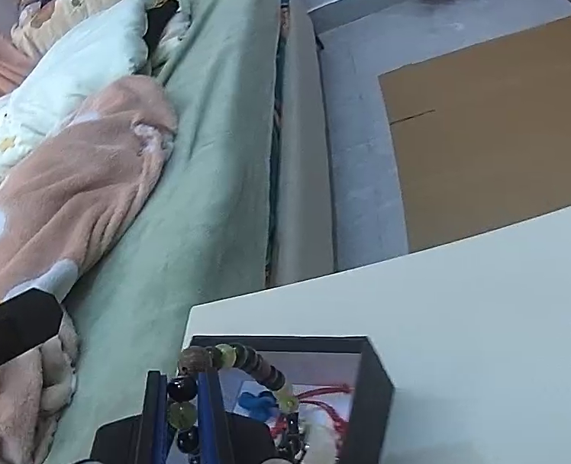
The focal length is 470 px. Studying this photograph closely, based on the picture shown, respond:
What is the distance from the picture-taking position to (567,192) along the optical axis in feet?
2.56

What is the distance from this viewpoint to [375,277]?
306mm

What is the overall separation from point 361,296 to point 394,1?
157.7 centimetres

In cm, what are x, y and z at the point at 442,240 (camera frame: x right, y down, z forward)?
(30.1, 1.3, 86.2)

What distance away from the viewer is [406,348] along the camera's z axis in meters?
0.26

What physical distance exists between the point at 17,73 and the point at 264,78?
148.5 cm

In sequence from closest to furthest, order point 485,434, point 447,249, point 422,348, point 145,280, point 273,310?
point 485,434 → point 422,348 → point 447,249 → point 273,310 → point 145,280

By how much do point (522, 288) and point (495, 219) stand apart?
2.105 feet

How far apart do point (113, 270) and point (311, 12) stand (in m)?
1.46

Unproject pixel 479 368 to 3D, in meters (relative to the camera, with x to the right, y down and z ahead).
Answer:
(0.109, 0.071, 0.234)

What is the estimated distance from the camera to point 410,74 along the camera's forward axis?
124.4 cm

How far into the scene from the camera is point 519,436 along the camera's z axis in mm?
199

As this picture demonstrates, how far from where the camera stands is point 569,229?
10.06 inches

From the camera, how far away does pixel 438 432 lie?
8.70 inches

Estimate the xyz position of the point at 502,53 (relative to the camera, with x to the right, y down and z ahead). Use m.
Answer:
(0.611, -0.478, 1.113)

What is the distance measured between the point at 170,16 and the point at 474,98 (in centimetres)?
72.8

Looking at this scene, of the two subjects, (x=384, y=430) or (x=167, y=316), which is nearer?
(x=384, y=430)

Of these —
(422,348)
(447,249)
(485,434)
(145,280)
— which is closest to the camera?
(485,434)

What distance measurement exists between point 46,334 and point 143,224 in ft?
1.20

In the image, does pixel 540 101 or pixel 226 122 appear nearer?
pixel 226 122

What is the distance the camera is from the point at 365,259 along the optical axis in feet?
3.01

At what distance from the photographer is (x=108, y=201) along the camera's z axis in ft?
1.73

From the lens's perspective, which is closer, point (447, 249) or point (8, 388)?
point (447, 249)
